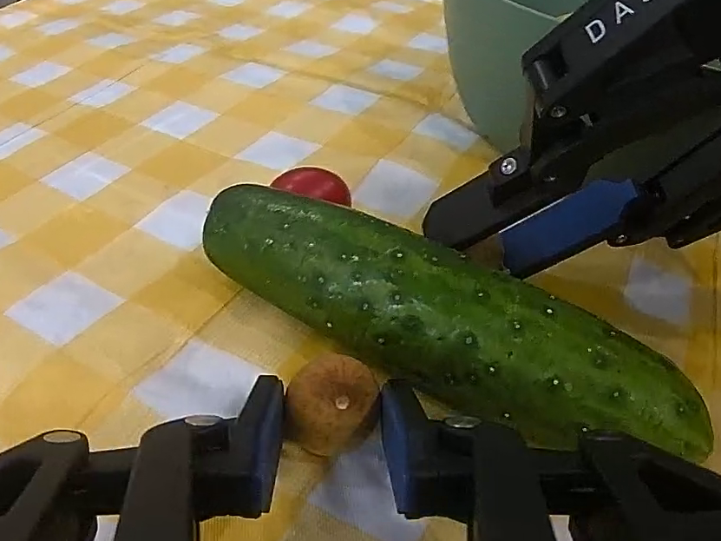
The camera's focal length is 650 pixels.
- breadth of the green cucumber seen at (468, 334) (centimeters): 3.5
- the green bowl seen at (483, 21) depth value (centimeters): 23.8
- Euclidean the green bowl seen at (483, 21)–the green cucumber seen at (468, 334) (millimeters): 140
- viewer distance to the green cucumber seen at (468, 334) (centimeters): 15.2
